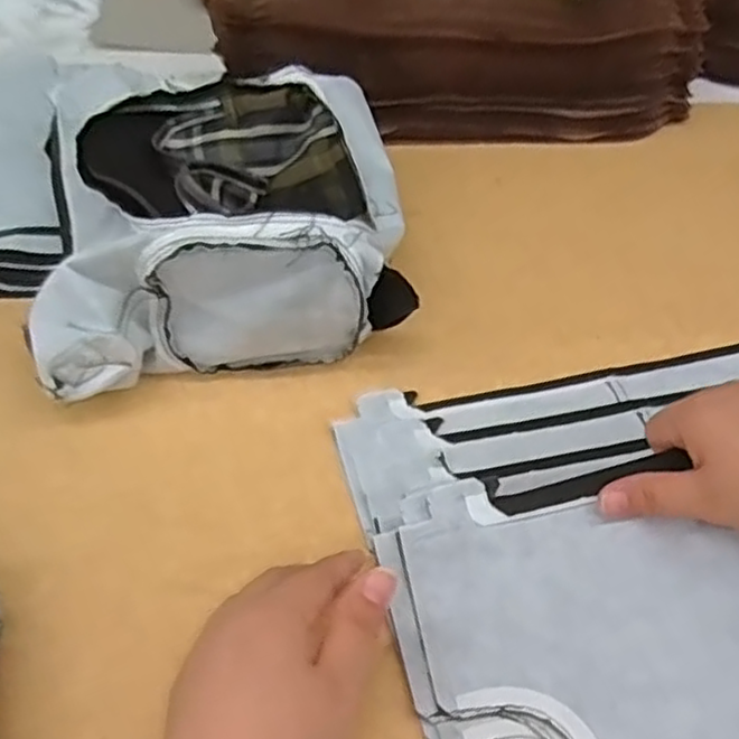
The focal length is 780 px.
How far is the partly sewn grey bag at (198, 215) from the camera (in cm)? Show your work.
Endpoints: (30, 306), (417, 306)
Real size ≈ 24.9 cm
Size in the image = 417 - 30 = 387 px
Distance = focal length * real size / size in the image = 780 * 24.9 / 387 = 50.2 cm
